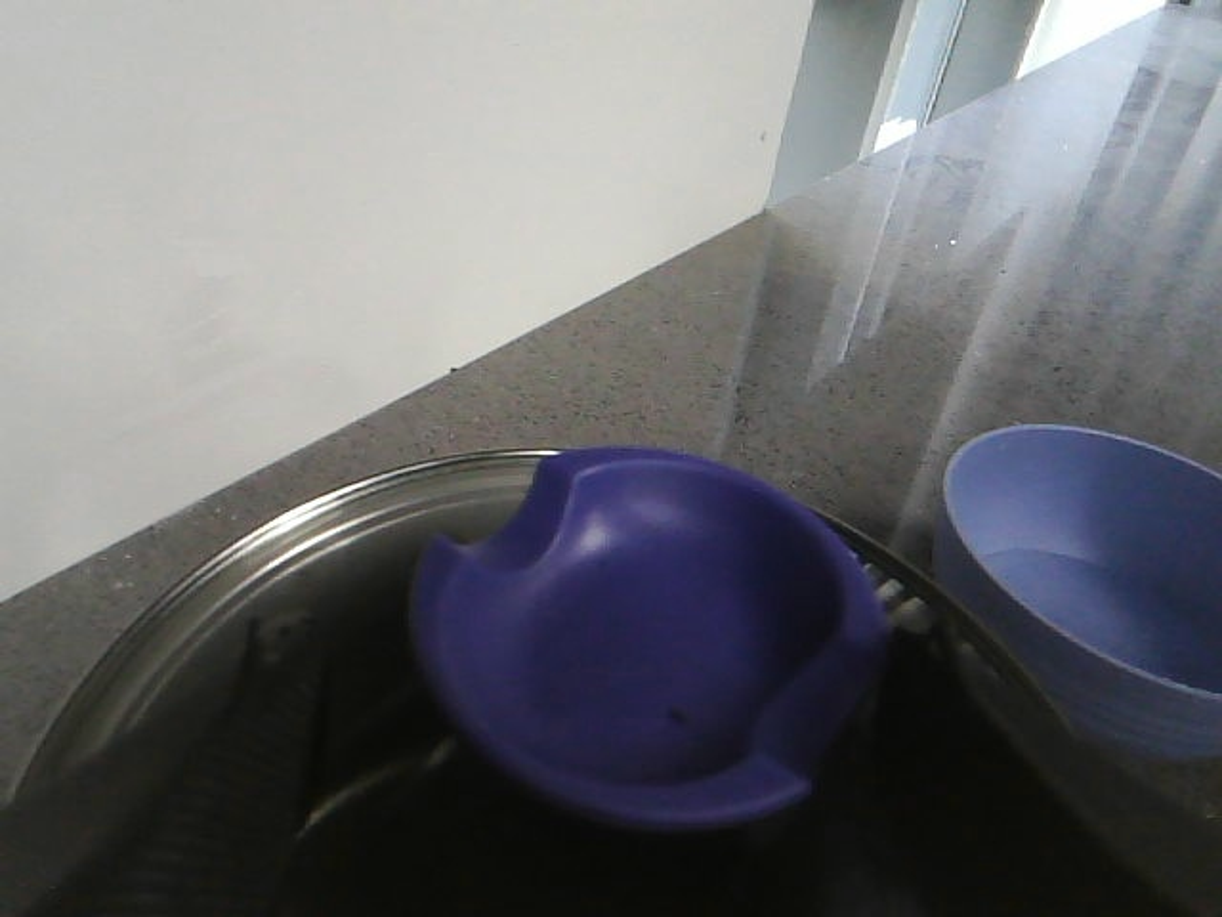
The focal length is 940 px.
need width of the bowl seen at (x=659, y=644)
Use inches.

2.1 inches

